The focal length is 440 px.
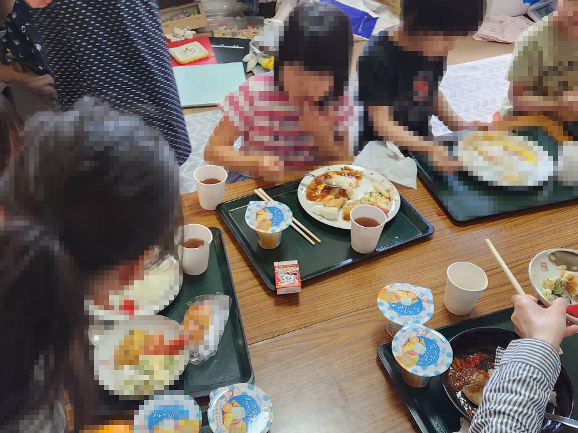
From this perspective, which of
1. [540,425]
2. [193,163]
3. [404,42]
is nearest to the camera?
[540,425]

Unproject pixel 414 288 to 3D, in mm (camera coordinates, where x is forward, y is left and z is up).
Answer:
(947, -266, -152)

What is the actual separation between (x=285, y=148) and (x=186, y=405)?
3.20ft

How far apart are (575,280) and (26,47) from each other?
7.09ft

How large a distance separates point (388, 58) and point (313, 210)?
71cm

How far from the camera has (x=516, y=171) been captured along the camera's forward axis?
133 cm

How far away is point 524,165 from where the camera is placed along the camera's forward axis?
4.46 feet

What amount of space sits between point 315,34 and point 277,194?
0.45m

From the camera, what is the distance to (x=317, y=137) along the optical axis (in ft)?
5.09

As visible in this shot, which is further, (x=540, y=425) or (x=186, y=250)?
(x=186, y=250)

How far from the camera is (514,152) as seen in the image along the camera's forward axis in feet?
4.64

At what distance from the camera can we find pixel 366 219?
1.10 m

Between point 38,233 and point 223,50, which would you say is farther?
point 223,50

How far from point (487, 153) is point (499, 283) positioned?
0.50 meters

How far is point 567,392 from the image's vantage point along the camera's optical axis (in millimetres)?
795

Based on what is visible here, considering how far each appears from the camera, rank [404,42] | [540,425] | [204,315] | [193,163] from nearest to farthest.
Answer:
[540,425], [204,315], [404,42], [193,163]

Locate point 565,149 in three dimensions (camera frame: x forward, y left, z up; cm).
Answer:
(144, -88, 21)

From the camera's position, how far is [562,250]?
3.47 ft

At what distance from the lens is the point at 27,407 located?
45cm

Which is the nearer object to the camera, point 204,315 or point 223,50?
point 204,315

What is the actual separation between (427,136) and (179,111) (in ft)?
2.91

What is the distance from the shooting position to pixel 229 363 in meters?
0.85

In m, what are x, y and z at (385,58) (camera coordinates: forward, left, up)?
(1.54, -0.34, 0.55)
